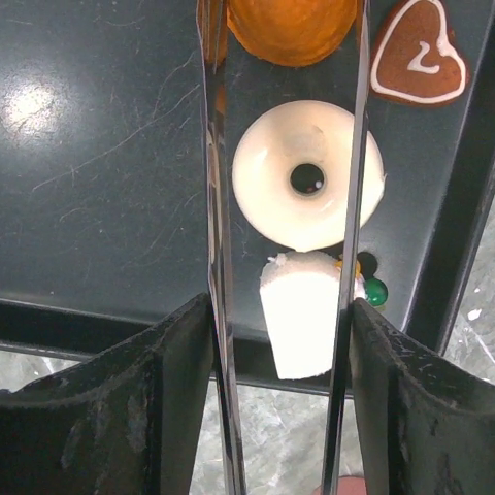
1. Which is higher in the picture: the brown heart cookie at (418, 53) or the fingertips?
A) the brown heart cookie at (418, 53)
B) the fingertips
A
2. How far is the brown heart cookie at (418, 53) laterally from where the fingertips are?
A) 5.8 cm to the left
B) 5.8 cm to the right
B
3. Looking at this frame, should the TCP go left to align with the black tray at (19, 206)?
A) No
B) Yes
B
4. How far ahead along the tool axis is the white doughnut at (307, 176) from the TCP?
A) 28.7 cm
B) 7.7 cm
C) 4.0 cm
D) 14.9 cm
B
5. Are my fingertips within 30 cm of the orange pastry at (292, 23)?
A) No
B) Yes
B
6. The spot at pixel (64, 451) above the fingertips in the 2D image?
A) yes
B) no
B
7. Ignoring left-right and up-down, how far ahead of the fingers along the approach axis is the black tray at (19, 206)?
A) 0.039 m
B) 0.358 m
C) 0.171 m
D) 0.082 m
D
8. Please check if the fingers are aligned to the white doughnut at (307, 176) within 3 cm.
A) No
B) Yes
B
